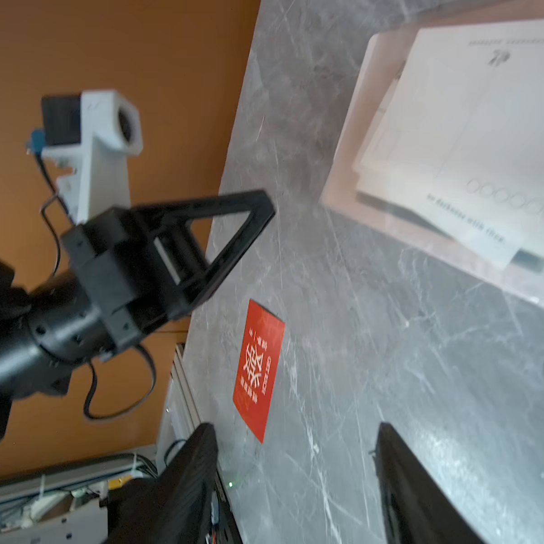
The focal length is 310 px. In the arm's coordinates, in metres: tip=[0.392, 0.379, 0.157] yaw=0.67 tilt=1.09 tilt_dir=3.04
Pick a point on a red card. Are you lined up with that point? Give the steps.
Red card: pixel (264, 329)
Where the gripper would land if lowered straight down: (492, 391)
Offset right in the picture ≈ -0.251 m
Offset up in the picture ≈ 0.034 m
Picture right, in the arm's axes = (cos(yaw), sin(yaw)) = (cos(0.67), sin(0.67)) = (0.784, 0.621)
Picture up, in the arm's axes = (-sin(yaw), cos(yaw)) = (-0.621, 0.784)
Move = offset right · picture right + offset up · picture up = -0.251 · (0.784, 0.621) + 0.034 · (-0.621, 0.784) = (-0.218, -0.129) m
Target = tip + move = (0.392, 0.379) + (-0.218, -0.129) = (0.174, 0.250) m
Distance to move = √((-0.218)² + (-0.129)²) = 0.253 m
Lined up (within 0.02 m)? 0.253 ≥ 0.02, so no
